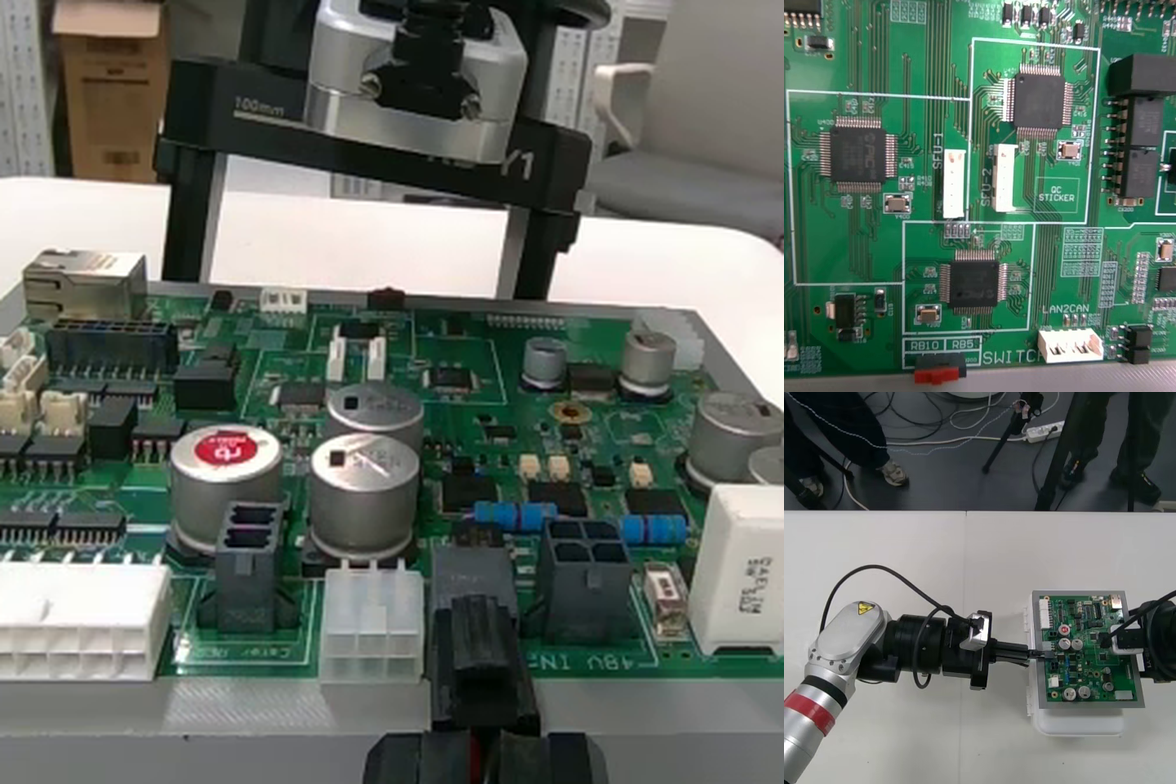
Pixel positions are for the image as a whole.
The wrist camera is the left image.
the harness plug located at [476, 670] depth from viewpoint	4 inches
